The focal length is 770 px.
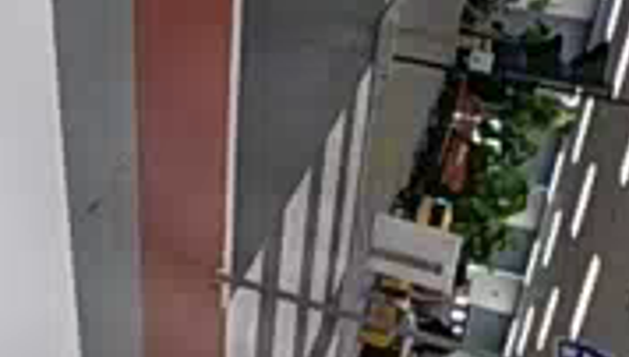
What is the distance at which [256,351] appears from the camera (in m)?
4.86

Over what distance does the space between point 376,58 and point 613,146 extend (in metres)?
4.48

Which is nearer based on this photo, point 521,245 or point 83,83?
point 83,83

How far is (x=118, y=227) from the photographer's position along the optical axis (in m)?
2.50

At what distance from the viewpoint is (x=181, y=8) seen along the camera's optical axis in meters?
2.60

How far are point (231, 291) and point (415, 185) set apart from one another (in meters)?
7.42

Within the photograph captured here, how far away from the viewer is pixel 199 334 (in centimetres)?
365.7

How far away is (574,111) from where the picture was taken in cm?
1355.4

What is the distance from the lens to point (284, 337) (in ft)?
18.58

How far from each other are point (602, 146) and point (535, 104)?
3.09m

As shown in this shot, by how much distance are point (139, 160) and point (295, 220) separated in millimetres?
2719

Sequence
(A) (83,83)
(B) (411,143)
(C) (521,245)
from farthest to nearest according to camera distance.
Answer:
(C) (521,245)
(B) (411,143)
(A) (83,83)

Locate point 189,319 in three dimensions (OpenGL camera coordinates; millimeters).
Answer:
(-568, -627, -3451)

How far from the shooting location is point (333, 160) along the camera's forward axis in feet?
19.72

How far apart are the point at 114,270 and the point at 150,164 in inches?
14.96

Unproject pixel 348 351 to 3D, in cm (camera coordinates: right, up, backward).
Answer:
(34.0, -190.8, -882.2)

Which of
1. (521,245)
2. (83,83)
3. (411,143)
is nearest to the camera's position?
(83,83)

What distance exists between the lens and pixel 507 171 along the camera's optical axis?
1169.7 cm

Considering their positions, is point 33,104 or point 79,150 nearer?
point 33,104

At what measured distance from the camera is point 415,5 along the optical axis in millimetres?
8201

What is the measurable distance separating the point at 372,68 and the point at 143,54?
15.351 ft

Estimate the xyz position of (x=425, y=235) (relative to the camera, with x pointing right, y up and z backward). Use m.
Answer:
(1.083, -0.548, -7.909)
